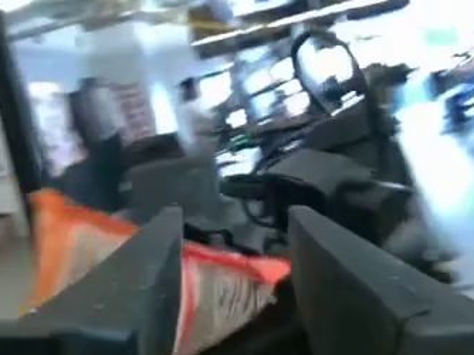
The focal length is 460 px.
Operator: Do you know how far the fingertips are from the packet located at x=222, y=291?
A. 9 cm
B. 4 cm
Robot: A
